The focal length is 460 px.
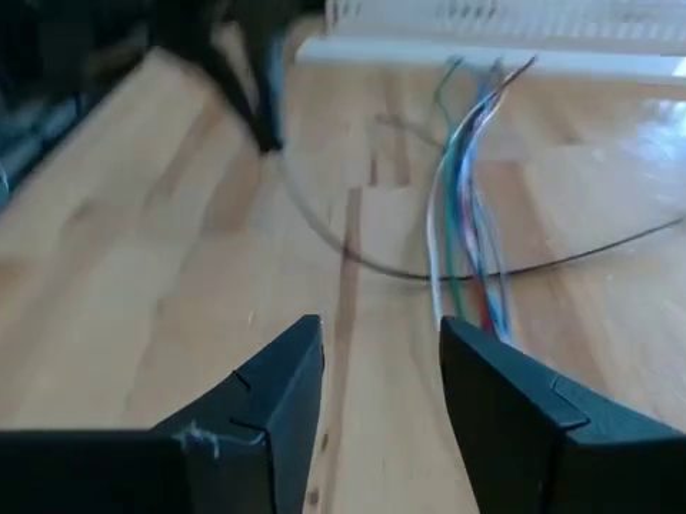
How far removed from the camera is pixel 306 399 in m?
0.078

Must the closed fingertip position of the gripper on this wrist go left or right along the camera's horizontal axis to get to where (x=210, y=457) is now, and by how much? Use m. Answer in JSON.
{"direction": "left", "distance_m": 0.021}

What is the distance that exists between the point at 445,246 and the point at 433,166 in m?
0.084

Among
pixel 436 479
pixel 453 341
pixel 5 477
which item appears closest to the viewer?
pixel 5 477

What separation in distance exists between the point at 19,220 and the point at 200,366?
0.603 feet

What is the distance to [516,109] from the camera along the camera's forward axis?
0.382 meters

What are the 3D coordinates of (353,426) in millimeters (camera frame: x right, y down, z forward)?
(4, 68, 186)

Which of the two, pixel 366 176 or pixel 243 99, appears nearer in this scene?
pixel 243 99

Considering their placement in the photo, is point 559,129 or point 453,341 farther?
point 559,129

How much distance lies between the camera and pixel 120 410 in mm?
196

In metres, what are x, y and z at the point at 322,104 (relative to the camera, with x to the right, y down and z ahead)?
(-0.018, -0.131, 0.402)

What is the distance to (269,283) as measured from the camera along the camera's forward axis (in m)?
0.248

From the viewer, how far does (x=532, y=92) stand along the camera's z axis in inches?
15.86

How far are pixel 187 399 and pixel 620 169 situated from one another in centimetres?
30.3

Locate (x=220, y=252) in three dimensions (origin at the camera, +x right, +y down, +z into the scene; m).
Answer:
(-0.070, -0.003, 0.268)

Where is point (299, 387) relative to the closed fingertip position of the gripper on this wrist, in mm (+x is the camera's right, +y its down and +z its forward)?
(-17, 1, -37)

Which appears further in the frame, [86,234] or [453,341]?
[86,234]

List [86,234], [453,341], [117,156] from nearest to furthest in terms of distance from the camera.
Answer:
[453,341] < [86,234] < [117,156]

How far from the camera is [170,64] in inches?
19.19

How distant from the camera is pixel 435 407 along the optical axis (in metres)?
0.191

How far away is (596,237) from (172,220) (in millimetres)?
252

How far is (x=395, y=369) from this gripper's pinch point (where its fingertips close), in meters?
0.102

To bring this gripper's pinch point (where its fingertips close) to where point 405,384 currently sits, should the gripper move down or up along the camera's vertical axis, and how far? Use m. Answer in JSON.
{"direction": "down", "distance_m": 0.036}

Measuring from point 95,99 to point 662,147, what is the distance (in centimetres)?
47.4

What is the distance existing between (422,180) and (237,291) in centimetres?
14.6

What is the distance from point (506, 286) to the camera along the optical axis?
9.40 inches

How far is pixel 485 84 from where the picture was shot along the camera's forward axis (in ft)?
1.369
